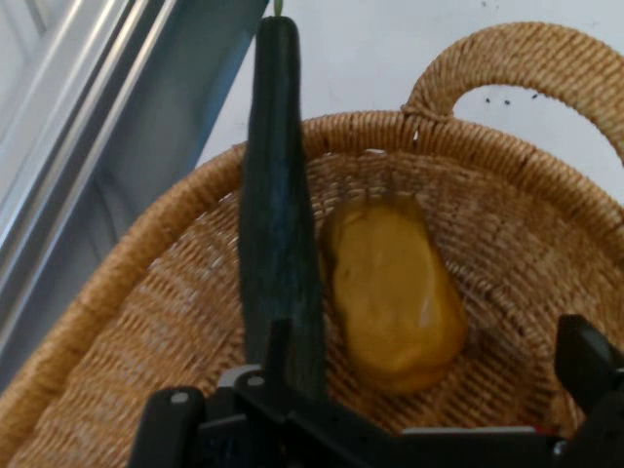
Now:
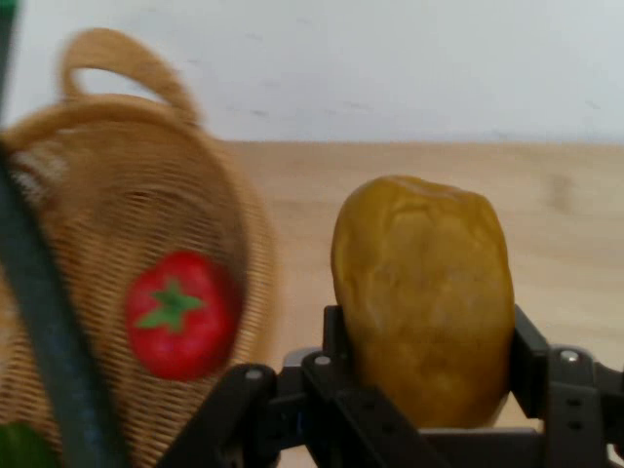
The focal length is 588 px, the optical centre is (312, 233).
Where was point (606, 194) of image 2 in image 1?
out of view
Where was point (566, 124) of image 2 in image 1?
out of view
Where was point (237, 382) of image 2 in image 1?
on the gripper
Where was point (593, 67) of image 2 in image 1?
out of view
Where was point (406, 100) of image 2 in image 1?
out of view
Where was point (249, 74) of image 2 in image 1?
out of view
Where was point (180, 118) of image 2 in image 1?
out of view
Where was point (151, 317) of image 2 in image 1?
out of view
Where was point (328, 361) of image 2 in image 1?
on the gripper
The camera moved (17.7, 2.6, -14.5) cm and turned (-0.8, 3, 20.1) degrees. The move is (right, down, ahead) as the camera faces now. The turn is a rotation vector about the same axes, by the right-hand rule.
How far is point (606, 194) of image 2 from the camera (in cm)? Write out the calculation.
Same point in image 1: out of view, so can't triangulate
Depth ≈ 35.8 cm
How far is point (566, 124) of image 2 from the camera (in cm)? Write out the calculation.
Same point in image 1: out of view, so can't triangulate
Depth ≈ 38.6 cm
